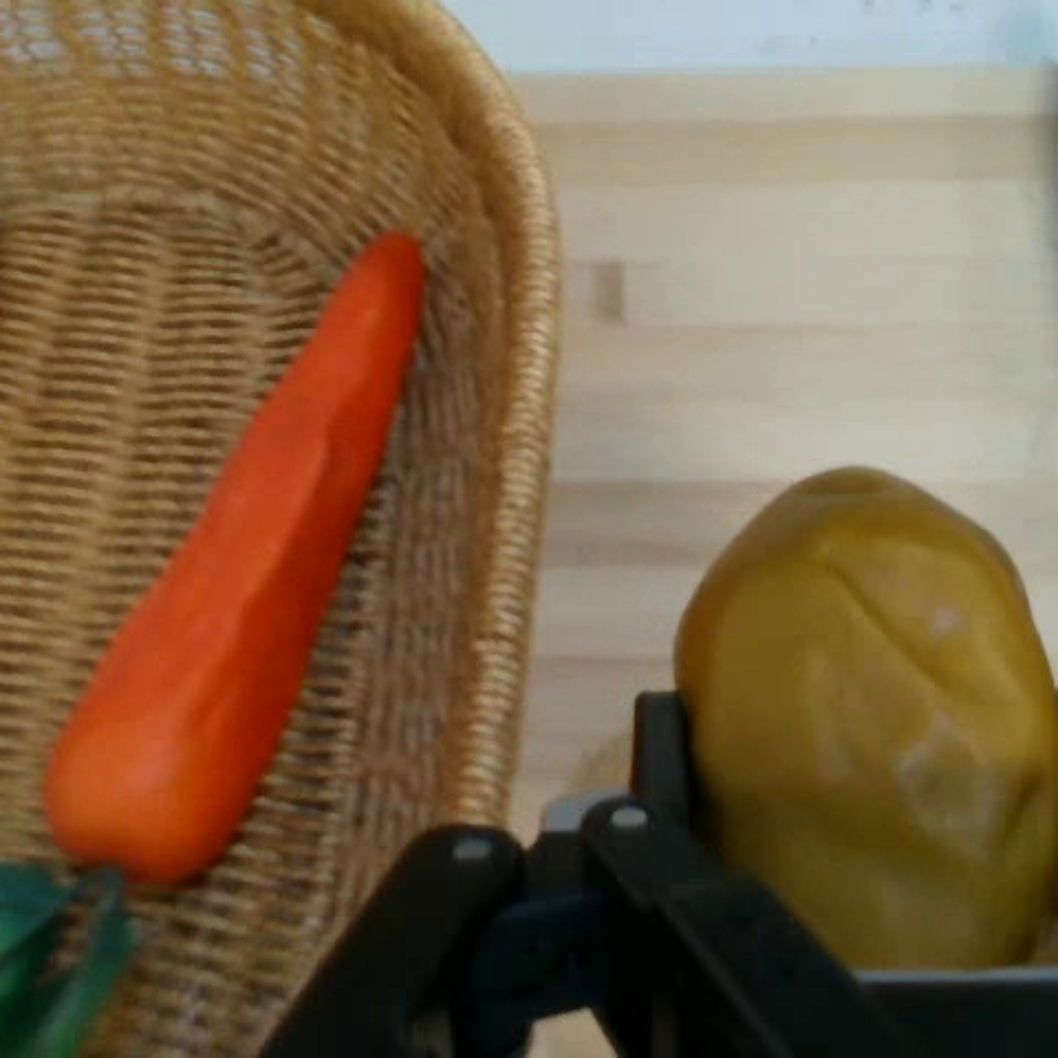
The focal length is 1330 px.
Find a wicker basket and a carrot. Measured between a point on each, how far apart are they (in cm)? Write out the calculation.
Wicker basket: pixel (179, 164), depth ≈ 37.2 cm
Carrot: pixel (168, 739), depth ≈ 26.9 cm
Difference in the image plane ≈ 14.7 cm
Depth difference = 37.2 − 26.9 = 10.3 cm
Total distance = √(difference in the image plane² + depth difference²) = √(14.7² + 10.3²) = 17.9 cm
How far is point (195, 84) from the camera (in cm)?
36.6
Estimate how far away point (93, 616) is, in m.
0.322
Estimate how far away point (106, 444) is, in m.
0.342
